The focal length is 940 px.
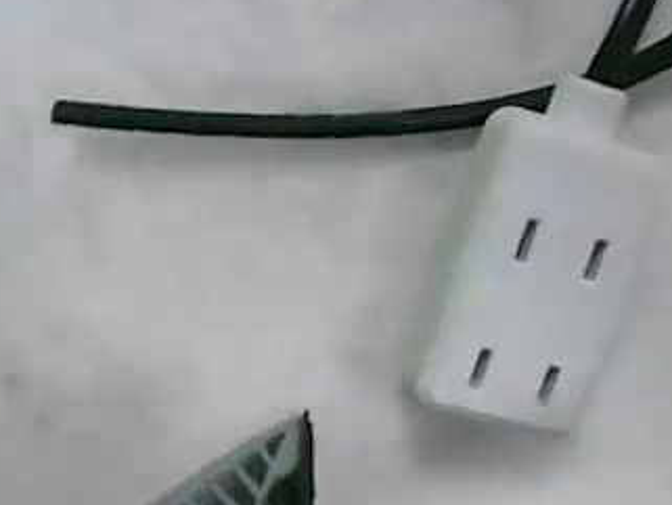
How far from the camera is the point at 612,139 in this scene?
15.9 cm

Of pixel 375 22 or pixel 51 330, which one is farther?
pixel 51 330

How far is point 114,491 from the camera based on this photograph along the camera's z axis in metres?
0.194

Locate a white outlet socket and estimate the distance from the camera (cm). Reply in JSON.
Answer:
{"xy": [536, 283], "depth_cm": 16.3}

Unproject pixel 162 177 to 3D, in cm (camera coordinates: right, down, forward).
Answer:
(-3.4, -1.5, 18.4)

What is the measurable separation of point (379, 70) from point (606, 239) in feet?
0.167

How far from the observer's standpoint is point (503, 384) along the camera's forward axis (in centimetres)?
16.6

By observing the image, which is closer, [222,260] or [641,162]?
[641,162]

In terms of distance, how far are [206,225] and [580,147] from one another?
0.072 meters

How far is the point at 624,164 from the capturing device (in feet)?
0.520

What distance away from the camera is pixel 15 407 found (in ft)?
0.645

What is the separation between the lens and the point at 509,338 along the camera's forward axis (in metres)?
0.165

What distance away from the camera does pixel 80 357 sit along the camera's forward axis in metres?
0.192

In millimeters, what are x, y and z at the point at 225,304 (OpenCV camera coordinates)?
(-22, 10, 185)

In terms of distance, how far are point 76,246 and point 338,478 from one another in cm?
6.9

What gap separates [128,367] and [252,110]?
2.25 inches

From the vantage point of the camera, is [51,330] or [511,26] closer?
[511,26]

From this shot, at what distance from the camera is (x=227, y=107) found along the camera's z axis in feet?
0.591
